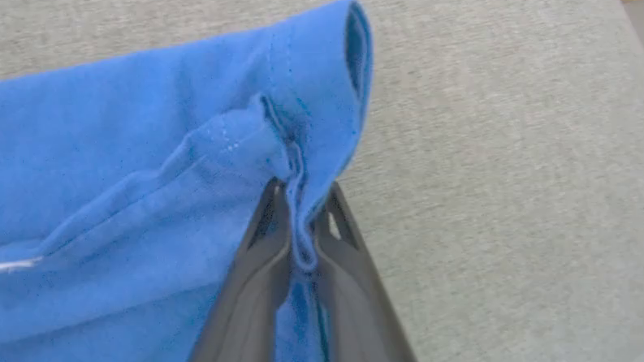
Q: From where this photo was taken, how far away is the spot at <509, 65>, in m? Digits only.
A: 0.181
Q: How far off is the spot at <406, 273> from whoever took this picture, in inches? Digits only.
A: 6.2
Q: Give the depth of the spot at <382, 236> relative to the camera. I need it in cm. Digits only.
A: 15.6
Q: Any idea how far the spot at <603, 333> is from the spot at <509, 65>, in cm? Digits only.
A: 12.1
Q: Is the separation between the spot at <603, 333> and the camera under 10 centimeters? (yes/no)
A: no
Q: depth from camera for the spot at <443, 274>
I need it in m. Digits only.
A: 0.161
